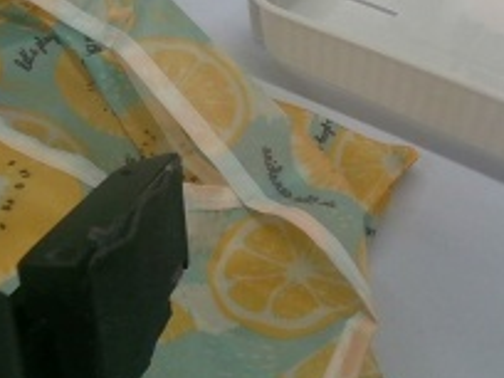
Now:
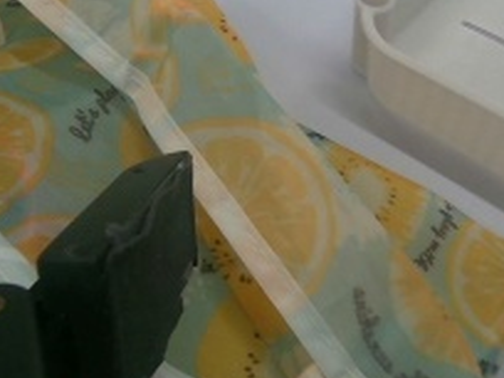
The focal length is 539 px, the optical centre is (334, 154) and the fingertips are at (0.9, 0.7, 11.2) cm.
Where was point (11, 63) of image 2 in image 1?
out of view
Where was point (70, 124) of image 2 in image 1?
[14, 58]
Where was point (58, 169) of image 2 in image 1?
[6, 83]
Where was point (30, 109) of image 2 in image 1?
out of view
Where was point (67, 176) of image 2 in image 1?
[15, 88]
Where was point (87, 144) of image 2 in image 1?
[28, 72]
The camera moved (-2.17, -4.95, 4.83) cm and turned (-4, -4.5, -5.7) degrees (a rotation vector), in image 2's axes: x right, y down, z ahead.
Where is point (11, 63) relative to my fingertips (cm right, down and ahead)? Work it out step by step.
Match in image 1: out of view, so can't triangulate
Depth by eye ~ 16.3 cm
Right of the camera = (x - centre x) * depth / focal length = (11 - 334) * 16.3 / 539 = -9.8 cm
Down from the camera = (y - centre y) * depth / focal length = (63 - 154) * 16.3 / 539 = -2.8 cm
Offset = (right, down, depth) - fingertips = (-9.8, -2.8, 16.3) - (0.9, 0.7, 11.2) = (-10.7, -3.5, 5.1) cm
Is that point where the fingertips would close? no
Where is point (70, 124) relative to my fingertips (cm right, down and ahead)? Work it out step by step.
Match in image 1: (14, 58)
Lens distortion: small
Corrected for the turn = (14, 58) rotated by (4, 4.5, 5.7) degrees = (77, -5)
Shift in y = -5 - 124 = -129 px
Pixels from centre = -5 - 154 = -159 px
Depth = (focal length * move down - pixels from centre * move ahead) / shift = (539 * (-4.95) - (-159) * 4.83) / (-129) = (-2668.05 - (-767.97)) / (-129) = -1900.08 / (-129) = 14.7 cm
Right of the camera = (x - centre x) * depth / focal length = (70 - 334) * 14.7 / 539 = -7.2 cm
Down from the camera = (y - centre y) * depth / focal length = (124 - 154) * 14.7 / 539 = -0.8 cm
Offset = (right, down, depth) - fingertips = (-7.2, -0.8, 14.7) - (0.9, 0.7, 11.2) = (-8.1, -1.5, 3.5) cm
Is that point where the fingertips would close? no
